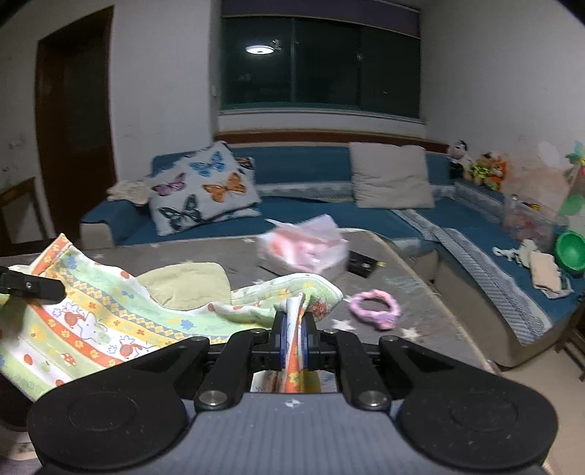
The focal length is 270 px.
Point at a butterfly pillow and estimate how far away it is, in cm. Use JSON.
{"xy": [205, 190], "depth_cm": 145.0}
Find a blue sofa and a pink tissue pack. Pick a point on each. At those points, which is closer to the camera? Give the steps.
Blue sofa: pixel (300, 208), depth: about 166.4 cm
Pink tissue pack: pixel (304, 249), depth: about 40.0 cm
Compare the depths: 40.0 < 166.4
Answer: pink tissue pack
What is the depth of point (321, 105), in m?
2.354
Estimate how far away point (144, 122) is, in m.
1.612
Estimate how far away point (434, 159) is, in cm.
184.3
